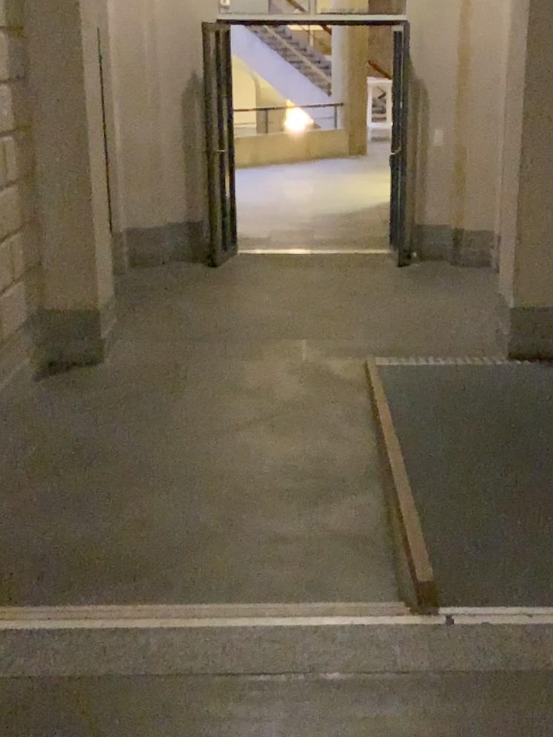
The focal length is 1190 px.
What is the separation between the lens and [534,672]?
3.05 metres

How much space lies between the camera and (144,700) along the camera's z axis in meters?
2.96

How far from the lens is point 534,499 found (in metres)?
4.44

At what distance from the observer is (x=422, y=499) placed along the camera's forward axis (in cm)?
439

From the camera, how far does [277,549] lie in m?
4.72

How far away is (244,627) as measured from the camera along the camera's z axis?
10.8 ft

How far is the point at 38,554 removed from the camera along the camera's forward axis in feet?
15.4

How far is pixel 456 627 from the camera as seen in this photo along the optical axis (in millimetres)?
3293

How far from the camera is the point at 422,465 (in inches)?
191
